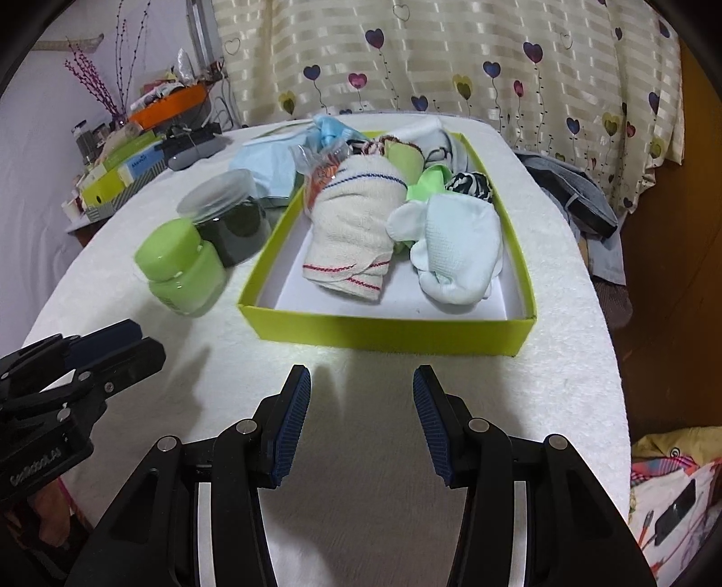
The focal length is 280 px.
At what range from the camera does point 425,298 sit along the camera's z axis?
0.534 ft

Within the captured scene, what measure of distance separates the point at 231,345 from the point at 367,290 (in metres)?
0.092

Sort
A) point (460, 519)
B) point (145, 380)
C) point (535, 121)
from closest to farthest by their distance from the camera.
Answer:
1. point (460, 519)
2. point (145, 380)
3. point (535, 121)

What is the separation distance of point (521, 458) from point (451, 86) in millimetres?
792

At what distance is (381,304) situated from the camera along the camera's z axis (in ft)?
0.540

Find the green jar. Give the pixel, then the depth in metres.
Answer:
(180,267), 0.152 metres

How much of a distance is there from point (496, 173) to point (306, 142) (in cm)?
21.2

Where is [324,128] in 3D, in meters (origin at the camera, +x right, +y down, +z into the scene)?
(-0.033, -0.168, 0.229)

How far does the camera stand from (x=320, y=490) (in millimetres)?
103

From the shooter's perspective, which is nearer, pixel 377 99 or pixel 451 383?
pixel 451 383

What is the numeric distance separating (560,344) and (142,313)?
31.8 centimetres

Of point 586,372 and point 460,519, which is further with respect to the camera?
point 586,372

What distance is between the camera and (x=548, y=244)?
184 mm

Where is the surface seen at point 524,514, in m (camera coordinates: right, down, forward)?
(0.074, 0.095, 0.080)

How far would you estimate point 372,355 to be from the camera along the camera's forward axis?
0.145 metres

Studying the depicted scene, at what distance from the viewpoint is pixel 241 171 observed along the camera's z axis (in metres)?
0.198

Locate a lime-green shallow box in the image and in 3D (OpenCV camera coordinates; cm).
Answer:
(387, 332), at (1.3, 1.4, 12.9)

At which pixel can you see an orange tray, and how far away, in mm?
(166, 102), 523 mm

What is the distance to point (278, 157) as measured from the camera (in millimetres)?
220

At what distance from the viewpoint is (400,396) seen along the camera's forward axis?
12.9cm

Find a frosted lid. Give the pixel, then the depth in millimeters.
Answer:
[216,191], 187 millimeters

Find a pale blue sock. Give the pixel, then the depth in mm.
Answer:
(456, 246), 131 mm
